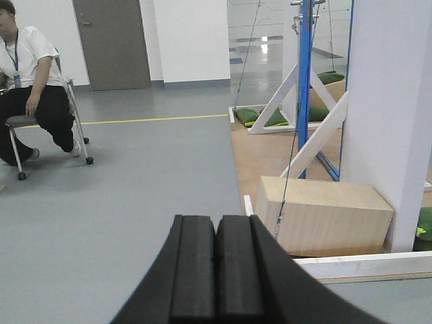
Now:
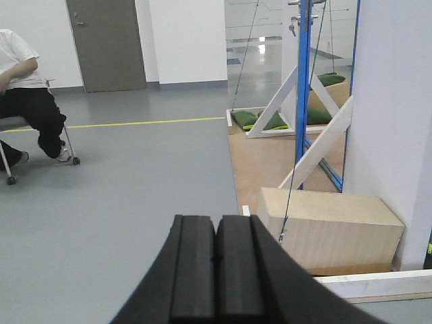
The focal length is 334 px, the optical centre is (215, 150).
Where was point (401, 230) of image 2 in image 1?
[391, 214]
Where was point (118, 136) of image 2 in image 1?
[124, 133]
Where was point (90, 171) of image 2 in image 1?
[98, 165]
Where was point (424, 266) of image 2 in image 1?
[413, 249]
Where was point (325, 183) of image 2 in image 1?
[323, 175]
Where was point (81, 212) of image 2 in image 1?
[91, 202]
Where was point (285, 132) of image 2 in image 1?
[286, 128]
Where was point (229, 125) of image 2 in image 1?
[232, 121]
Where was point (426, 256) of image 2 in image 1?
[415, 239]
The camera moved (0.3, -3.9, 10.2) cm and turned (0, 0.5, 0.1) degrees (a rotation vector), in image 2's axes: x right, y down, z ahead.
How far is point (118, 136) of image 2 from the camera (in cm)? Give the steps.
Same point in image 1: (124, 133)
Lens distortion: small
Corrected for the turn = (124, 133) rotated by (0, -0.5, -0.1) degrees = (121, 133)
Disparity in x = 121 - 118 = 3 px, too small to triangulate
Estimated depth ~ 317.6 cm
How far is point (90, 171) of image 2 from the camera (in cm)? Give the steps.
Same point in image 1: (98, 165)
Lens distortion: small
Corrected for the turn = (98, 165) rotated by (0, -0.5, -0.1) degrees = (95, 165)
Disparity in y = 165 - 171 = -6 px, too small to triangulate
Estimated depth ~ 247.6 cm
